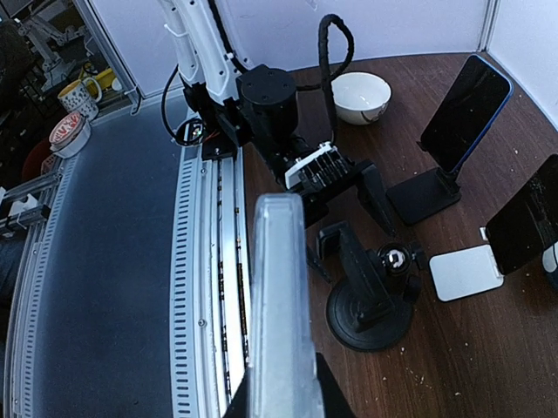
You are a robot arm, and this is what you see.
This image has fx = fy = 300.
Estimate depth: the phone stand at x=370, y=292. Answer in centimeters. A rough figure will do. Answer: 18 cm, roughly.
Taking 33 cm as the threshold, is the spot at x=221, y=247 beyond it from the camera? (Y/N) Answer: Y
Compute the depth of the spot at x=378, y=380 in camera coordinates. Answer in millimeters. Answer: I'd say 311 mm.
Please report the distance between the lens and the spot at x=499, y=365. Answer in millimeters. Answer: It's 281 mm away.
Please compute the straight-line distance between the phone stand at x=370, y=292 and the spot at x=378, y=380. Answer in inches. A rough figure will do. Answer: The distance is about 8 in.
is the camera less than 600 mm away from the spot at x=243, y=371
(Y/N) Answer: Y
